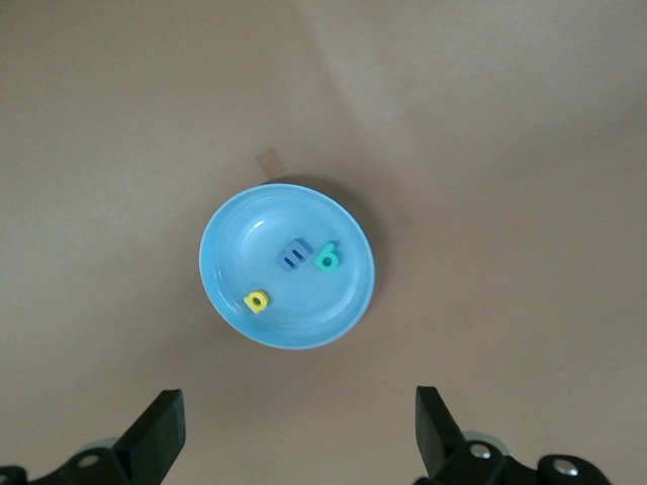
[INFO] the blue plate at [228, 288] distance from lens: 462 mm
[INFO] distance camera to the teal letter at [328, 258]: 441 mm
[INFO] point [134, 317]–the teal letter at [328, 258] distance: 272 mm
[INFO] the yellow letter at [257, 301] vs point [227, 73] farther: the yellow letter at [257, 301]
